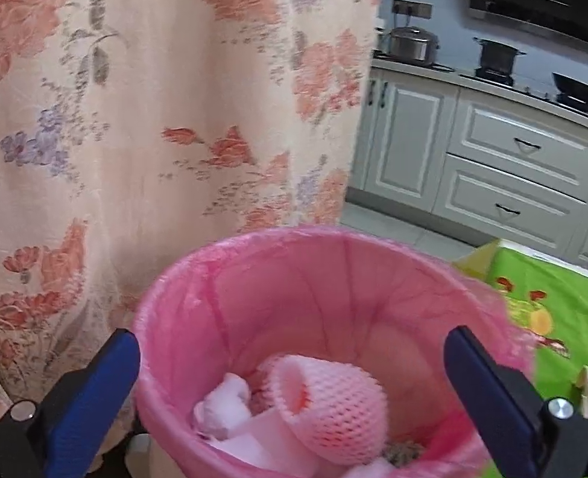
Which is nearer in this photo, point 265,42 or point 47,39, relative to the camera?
point 47,39

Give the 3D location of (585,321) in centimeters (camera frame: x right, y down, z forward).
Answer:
(34.8, 10.2, 33.5)

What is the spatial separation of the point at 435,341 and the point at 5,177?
1.084 feet

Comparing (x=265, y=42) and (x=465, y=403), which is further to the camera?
(x=265, y=42)

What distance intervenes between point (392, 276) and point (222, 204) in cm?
18.4

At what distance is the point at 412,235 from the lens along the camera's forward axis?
1.78m

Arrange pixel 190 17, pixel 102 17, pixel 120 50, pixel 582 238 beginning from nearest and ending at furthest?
pixel 102 17 → pixel 120 50 → pixel 190 17 → pixel 582 238

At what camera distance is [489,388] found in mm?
79

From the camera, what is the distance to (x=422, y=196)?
5.791 ft

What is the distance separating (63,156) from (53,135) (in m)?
0.02

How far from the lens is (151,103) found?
0.938 ft

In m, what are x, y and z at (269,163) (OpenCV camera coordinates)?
(-0.025, -0.079, 0.384)

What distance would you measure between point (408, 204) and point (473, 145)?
46.1 cm

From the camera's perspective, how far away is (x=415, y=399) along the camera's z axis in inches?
11.37

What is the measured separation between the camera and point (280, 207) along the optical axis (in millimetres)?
427

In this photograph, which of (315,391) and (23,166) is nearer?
(23,166)

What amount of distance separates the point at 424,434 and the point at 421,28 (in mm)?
2023

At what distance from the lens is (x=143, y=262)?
344mm

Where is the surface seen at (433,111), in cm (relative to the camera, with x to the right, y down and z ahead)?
(65.0, -58.7, 156.7)

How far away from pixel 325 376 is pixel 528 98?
1599 millimetres

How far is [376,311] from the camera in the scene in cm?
33.3

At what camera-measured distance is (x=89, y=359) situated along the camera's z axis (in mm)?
249

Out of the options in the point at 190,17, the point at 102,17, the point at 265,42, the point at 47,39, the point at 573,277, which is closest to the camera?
the point at 47,39
